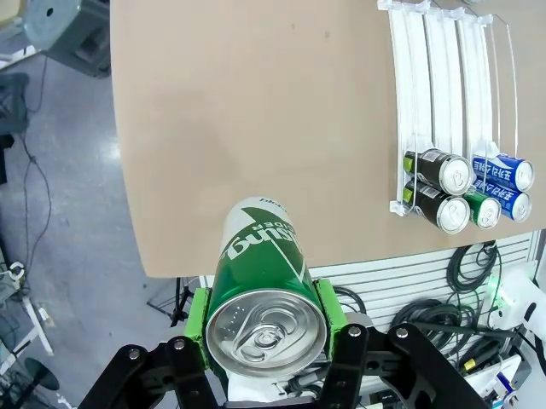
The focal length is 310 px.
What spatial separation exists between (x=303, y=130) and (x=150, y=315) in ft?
5.141

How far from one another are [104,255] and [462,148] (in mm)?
1685

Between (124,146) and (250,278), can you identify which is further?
(124,146)

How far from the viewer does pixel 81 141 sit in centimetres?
135.3

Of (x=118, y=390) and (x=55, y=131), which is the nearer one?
(x=118, y=390)

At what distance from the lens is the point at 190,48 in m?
0.450

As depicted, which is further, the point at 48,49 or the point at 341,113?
the point at 48,49

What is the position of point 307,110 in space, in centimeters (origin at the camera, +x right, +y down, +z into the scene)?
(6.0, -15.8, 48.4)

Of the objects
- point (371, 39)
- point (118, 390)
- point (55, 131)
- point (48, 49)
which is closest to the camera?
point (118, 390)

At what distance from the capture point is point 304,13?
1.432 ft

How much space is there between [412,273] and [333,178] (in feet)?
1.365

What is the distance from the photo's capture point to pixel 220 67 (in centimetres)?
46.2

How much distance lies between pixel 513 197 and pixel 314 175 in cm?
34.7

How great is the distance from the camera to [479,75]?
45.7cm

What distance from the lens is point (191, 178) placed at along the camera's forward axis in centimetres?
51.5

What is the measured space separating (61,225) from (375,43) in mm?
1749

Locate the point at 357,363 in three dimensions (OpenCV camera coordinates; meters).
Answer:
(0.027, 0.049, 0.087)

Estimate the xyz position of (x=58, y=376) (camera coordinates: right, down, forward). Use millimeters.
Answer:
(-1762, 1401, 1848)

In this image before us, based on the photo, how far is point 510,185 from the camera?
39.9cm

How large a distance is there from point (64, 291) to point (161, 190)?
1650 millimetres

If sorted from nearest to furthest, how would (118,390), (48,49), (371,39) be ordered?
1. (118,390)
2. (371,39)
3. (48,49)

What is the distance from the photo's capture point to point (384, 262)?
73.2 centimetres

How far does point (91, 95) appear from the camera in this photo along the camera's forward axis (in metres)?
1.289
